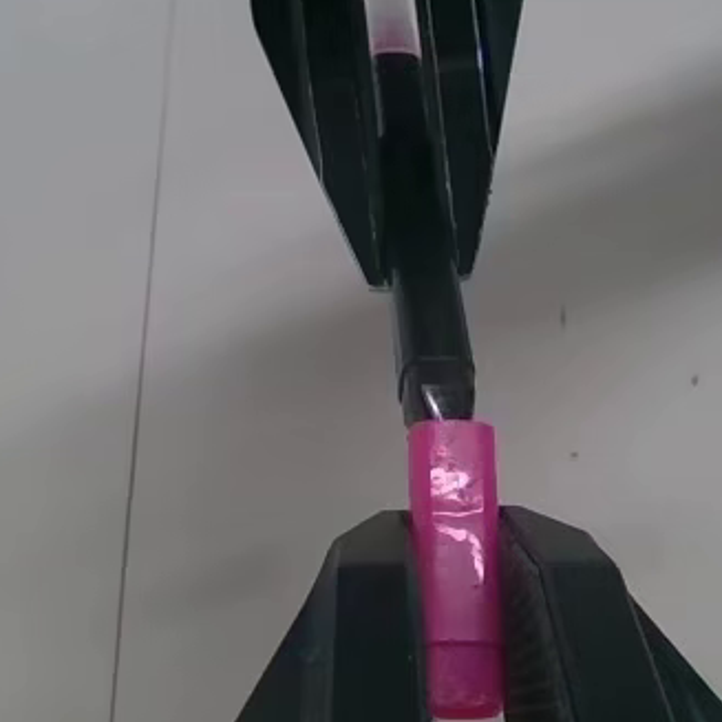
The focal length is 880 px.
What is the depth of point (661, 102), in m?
0.293
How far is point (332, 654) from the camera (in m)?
0.070
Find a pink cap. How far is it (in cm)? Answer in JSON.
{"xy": [449, 451], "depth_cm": 9.9}
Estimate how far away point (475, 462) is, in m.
0.099
